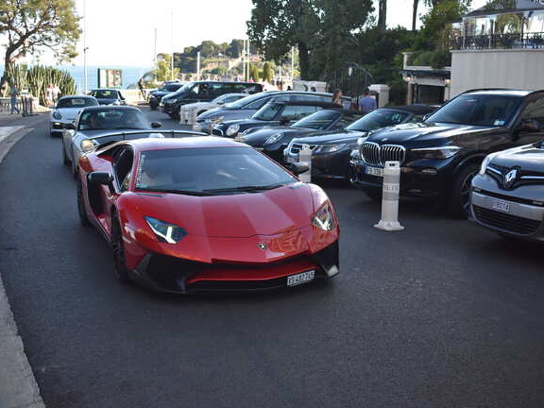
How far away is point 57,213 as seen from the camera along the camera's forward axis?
35.9ft

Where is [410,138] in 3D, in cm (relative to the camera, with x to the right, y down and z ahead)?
(202, -96, 1096)

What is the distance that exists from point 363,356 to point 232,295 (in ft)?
5.10

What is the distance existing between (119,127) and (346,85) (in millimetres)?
25393

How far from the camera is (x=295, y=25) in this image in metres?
55.3

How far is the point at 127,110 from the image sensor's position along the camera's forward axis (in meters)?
16.3

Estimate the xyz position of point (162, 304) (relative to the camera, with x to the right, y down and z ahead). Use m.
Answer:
(-0.92, 0.85, 6.30)

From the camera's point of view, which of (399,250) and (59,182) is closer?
(399,250)

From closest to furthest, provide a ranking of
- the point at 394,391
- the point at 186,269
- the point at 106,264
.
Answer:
the point at 394,391, the point at 186,269, the point at 106,264

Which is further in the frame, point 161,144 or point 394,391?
point 161,144

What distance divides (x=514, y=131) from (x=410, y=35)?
36.6m

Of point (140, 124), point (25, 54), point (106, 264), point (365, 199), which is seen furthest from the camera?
point (25, 54)

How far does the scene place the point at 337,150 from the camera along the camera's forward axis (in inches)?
541

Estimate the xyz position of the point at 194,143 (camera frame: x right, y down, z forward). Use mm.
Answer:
(-829, -648, 7962)

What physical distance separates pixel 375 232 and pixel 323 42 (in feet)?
128

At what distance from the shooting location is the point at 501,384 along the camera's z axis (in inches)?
185

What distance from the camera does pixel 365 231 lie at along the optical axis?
963 centimetres

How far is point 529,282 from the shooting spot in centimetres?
721

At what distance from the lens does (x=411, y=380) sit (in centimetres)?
475

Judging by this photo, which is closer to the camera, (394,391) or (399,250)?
(394,391)

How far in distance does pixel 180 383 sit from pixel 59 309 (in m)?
2.01

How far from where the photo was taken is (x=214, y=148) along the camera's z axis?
25.6ft

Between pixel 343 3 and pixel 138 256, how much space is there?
4203cm
